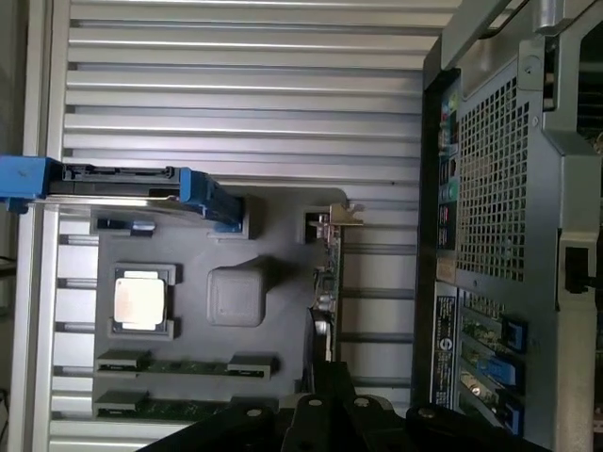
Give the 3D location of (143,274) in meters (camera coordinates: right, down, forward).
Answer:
(-0.134, 0.038, 0.315)

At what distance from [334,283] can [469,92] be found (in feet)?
0.538

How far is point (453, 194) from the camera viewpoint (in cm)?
28.2

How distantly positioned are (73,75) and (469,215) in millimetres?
363

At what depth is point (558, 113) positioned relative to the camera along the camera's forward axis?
0.573 ft

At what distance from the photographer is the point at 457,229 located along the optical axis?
0.892 ft

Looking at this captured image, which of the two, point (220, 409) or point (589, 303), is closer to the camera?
point (589, 303)

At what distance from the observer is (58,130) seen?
0.338 m

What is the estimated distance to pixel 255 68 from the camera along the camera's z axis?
13.25 inches

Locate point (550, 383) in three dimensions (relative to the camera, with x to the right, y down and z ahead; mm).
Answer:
(110, 67, 161)

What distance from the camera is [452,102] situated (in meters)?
0.288

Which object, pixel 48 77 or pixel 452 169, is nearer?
pixel 452 169

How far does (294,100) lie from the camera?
0.335 meters

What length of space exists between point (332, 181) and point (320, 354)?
154 millimetres

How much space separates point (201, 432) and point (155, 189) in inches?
4.74

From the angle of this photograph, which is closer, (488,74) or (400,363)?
(488,74)

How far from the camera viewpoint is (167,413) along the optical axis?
0.309 metres

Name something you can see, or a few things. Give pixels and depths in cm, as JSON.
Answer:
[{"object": "gpu", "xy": [331, 282], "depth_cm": 25.3}]
